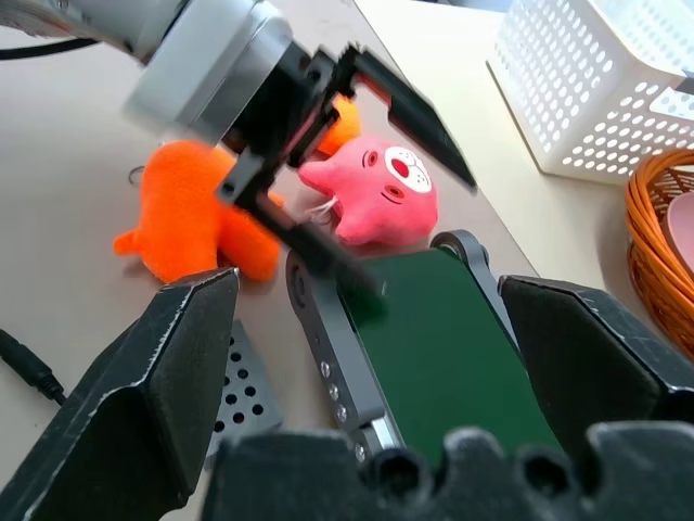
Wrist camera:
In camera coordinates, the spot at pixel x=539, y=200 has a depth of 414 millimeters.
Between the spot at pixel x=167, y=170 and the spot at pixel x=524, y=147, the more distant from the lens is the spot at pixel x=524, y=147.
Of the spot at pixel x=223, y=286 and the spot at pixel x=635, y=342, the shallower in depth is the spot at pixel x=635, y=342.
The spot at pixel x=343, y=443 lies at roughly 52 millimeters from the camera.
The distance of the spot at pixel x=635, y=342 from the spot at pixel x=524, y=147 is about 451 millimeters.
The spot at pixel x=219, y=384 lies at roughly 86 millimeters from the camera.
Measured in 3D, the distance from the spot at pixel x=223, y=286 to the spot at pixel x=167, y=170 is 193 millimeters.
